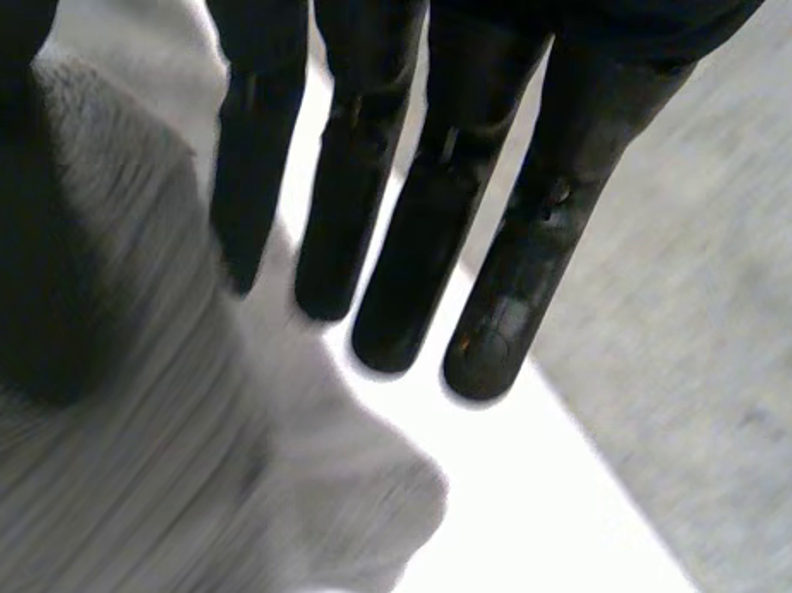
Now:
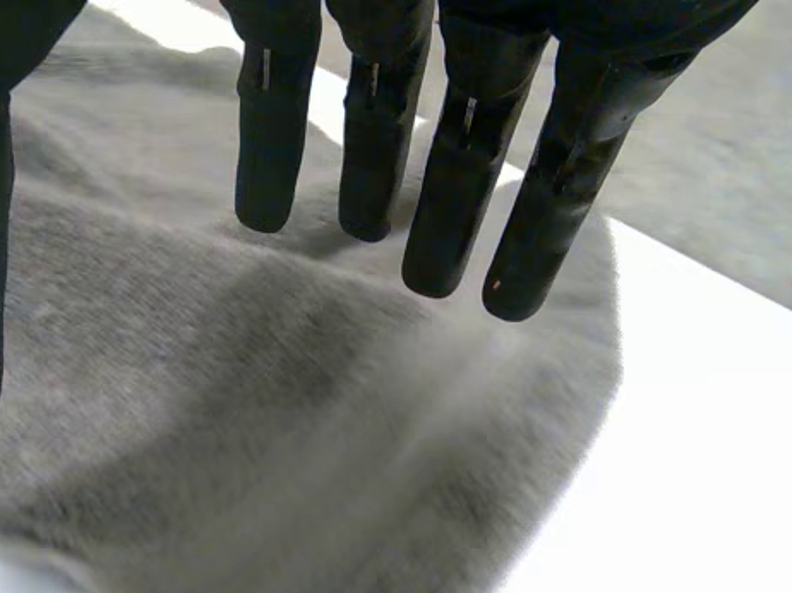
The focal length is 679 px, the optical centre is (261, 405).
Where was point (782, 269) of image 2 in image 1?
[621, 436]
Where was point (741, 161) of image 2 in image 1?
[630, 323]
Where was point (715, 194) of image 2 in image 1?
[597, 342]
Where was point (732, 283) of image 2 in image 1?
[575, 433]
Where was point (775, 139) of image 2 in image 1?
[666, 317]
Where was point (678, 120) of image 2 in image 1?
[594, 257]
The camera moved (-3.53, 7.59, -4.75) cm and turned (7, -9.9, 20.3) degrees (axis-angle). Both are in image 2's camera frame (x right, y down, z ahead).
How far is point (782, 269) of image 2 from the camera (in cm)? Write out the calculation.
In image 1: (621, 436)
Lens distortion: small
With the camera's turn undone = (621, 436) rotated by (-7, 9.9, -20.3) degrees = (789, 362)
Shift in y = 362 - 269 = 93 px
Pixels from centre = 362 - 405 = -43 px
Depth = (focal length * move down - pixels from centre * move ahead) / shift = (679 * 7.59 - (-43) * (-4.75)) / 93 = (5153.61 - 204.25) / 93 = 4949.36 / 93 = 53.2 cm
